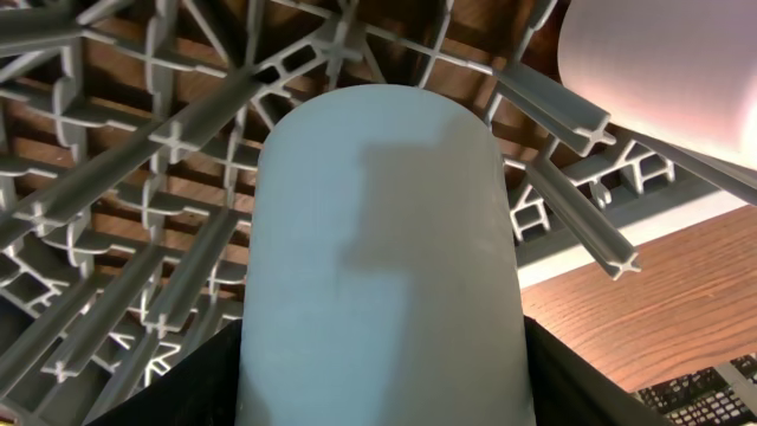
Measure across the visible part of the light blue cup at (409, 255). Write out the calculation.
Actual size ~ 5.9 cm
Opposite edges: (250, 255), (515, 255)
Size in pixels = 515 - 250 = 265 px
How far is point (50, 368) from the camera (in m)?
0.152
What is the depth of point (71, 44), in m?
0.166
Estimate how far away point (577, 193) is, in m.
0.178
